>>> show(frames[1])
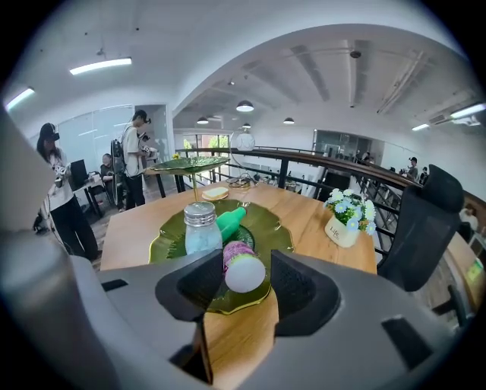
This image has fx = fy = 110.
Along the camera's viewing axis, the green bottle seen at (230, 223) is 0.178m out.
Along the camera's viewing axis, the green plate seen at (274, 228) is 0.178m out.
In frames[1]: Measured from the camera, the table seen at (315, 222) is 0.447m away.
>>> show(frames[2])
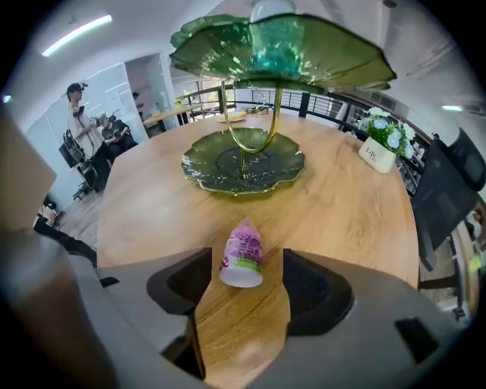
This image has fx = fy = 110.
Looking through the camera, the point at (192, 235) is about 0.144m away.
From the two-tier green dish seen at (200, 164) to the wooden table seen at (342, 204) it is 0.277m.
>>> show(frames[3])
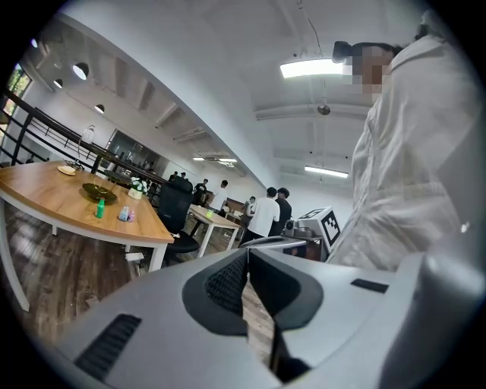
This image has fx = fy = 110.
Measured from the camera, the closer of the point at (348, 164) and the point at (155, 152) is the point at (348, 164).
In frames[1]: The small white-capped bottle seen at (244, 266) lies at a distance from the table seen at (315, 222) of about 0.474m.
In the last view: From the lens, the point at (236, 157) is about 2.576m away.
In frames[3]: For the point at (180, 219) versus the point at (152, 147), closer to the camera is the point at (180, 219).
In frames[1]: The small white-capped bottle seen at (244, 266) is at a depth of 0.089m.
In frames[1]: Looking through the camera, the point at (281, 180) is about 1.072m away.
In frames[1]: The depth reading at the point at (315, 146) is 4.675m.
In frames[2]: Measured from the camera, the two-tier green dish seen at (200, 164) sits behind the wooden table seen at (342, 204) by 0.052m.
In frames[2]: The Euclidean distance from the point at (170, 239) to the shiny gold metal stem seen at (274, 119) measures 0.209m.
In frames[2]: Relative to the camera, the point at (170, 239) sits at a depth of 0.138m.
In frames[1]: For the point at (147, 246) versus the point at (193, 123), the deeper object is the point at (193, 123).
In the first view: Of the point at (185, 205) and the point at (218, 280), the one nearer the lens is the point at (218, 280).
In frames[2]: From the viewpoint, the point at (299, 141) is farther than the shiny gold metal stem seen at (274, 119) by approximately 0.206m.
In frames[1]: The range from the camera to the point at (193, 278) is 0.060m.
